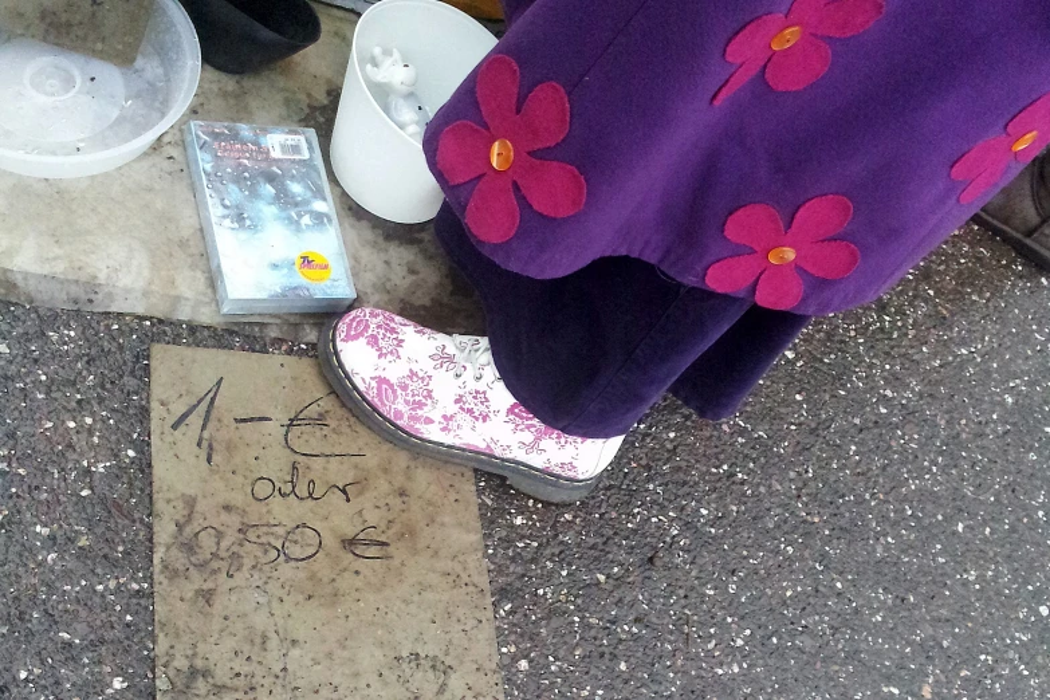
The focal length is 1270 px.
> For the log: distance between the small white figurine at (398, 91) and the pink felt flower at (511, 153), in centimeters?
Roughly 44.0 centimetres in a straight line.
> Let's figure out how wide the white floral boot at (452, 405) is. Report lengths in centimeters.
About 11.6 centimetres.
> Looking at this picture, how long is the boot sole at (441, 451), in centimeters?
Best guess, 26.0 centimetres.
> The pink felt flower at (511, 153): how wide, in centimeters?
11.6 centimetres or so.
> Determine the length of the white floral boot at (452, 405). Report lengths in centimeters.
It measures roughly 27.9 centimetres.
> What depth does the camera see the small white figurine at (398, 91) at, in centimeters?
123.2 centimetres or so.
